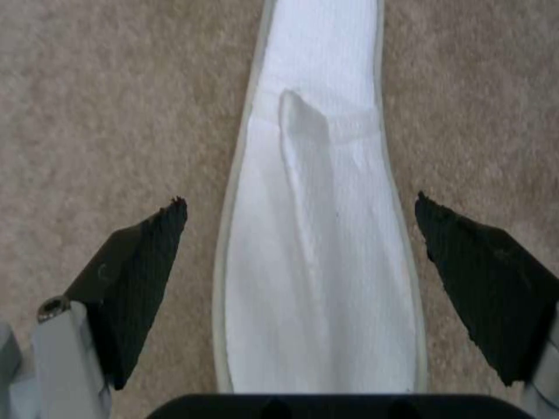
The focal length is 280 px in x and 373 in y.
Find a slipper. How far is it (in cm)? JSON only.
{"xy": [320, 233], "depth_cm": 13.6}
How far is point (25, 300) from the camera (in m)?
0.15
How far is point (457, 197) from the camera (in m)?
0.19
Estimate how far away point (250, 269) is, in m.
0.14
